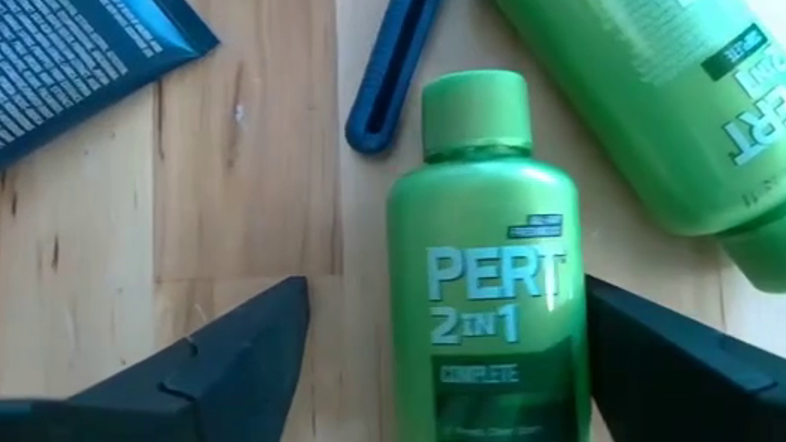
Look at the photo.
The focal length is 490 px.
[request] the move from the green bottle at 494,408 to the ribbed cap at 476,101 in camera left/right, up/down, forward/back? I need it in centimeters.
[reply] left 0.2 centimetres, up 5.3 centimetres and forward 0.7 centimetres
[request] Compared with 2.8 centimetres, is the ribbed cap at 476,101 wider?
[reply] no
